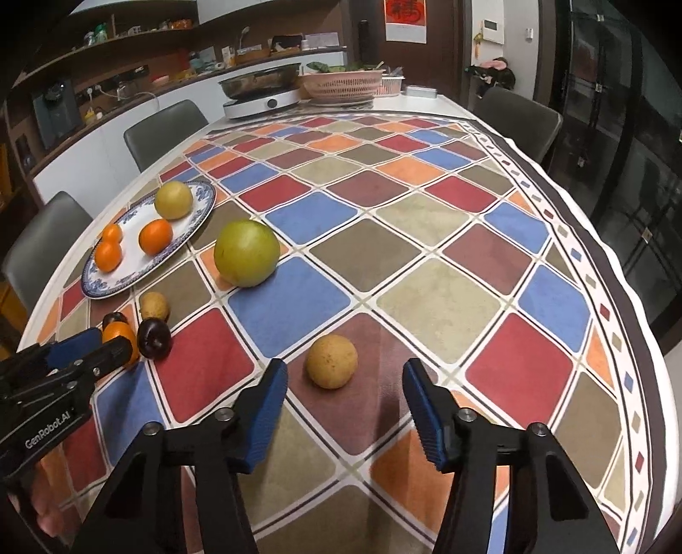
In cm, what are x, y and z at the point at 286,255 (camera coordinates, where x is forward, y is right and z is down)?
(21.0, -4.8, -3.1)

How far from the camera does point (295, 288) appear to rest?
7.38 inches

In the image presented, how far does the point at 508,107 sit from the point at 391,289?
0.70 m

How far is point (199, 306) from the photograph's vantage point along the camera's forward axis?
0.601ft

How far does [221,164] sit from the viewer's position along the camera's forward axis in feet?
1.23

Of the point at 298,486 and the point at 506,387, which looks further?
the point at 506,387

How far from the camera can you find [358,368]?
0.15m

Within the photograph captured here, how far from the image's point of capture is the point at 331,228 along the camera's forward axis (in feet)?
0.75

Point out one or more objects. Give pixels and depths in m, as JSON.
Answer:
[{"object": "large green-yellow citrus", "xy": [246, 252], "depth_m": 0.162}, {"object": "round tan speckled fruit", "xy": [331, 361], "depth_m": 0.128}]

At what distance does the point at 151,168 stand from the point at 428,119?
0.68m

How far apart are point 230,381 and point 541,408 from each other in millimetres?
195

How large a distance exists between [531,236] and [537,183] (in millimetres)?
163

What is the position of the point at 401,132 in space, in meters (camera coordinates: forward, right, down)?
(0.406, 0.102, -0.293)

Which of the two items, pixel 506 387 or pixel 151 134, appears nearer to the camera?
pixel 506 387

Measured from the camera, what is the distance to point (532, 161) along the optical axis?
1.131ft

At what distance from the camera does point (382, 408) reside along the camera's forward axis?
13.1 centimetres

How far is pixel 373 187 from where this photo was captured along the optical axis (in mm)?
272

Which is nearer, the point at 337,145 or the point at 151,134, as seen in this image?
the point at 337,145
